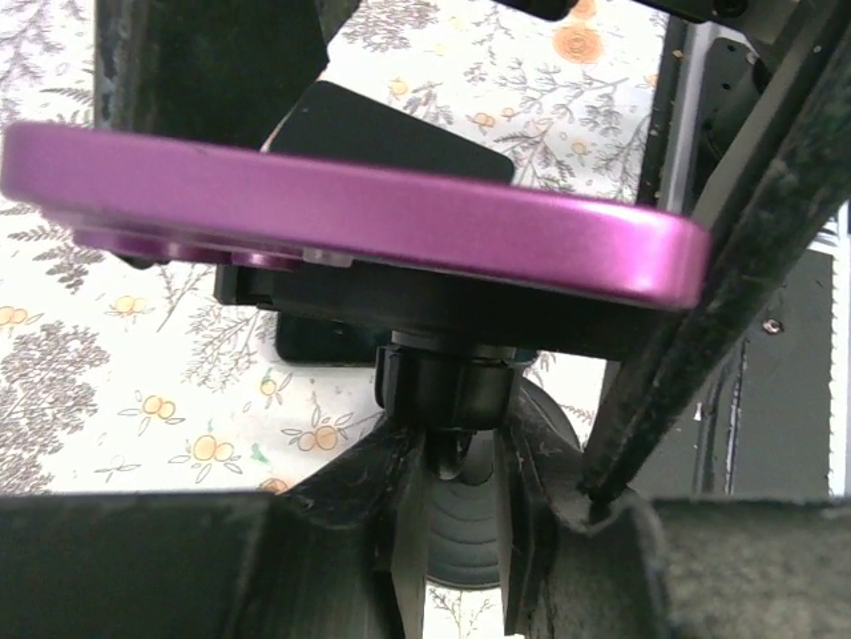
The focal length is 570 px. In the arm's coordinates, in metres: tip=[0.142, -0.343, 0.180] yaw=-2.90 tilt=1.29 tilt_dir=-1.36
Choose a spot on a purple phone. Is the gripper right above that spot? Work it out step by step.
Purple phone: at (158, 199)
Going straight down, the gripper lands at: (436, 487)
Error right in the image ≈ -0.038 m
Error up in the image ≈ -0.014 m (measured in the arm's xy plane; from this camera angle, the point appears above the landing spot)
Image right, in the arm's axes = (cos(yaw), sin(yaw)) = (cos(-2.90), sin(-2.90)) = (-0.971, -0.239)
Image up, in the arm's axes = (-sin(yaw), cos(yaw)) = (0.239, -0.971)
Move = error right × image right + error up × image up = -0.038 × (-0.971, -0.239) + (-0.014) × (0.239, -0.971) = (0.034, 0.023) m
New position = tip + move = (0.142, -0.343) + (0.034, 0.023) = (0.176, -0.320) m
Distance to move = √(0.034² + 0.023²) = 0.041 m
Lined up (within 0.02 m)? 0.041 ≥ 0.02, so no
